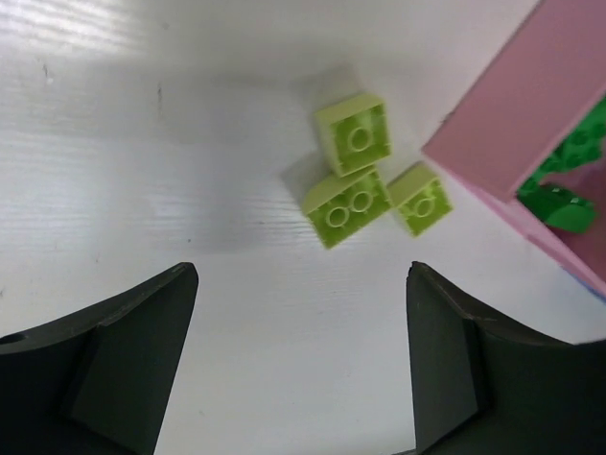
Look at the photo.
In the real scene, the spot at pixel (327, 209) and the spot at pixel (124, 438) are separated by one hundred forty-seven millimetres, point to point.
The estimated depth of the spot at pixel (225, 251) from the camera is two hundred twenty-seven millimetres.
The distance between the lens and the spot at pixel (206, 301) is two hundred forty-two millimetres.
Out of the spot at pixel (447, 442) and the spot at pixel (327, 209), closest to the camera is the spot at pixel (447, 442).
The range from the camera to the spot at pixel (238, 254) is two hundred thirty-one millimetres.
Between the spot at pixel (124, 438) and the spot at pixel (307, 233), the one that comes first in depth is the spot at pixel (124, 438).
